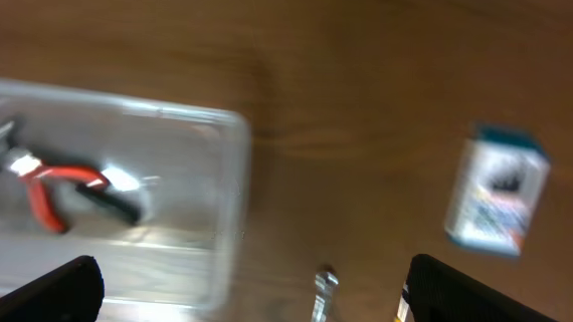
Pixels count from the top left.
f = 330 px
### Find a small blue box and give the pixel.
495,193

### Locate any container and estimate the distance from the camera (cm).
230,214, 39.0 cm

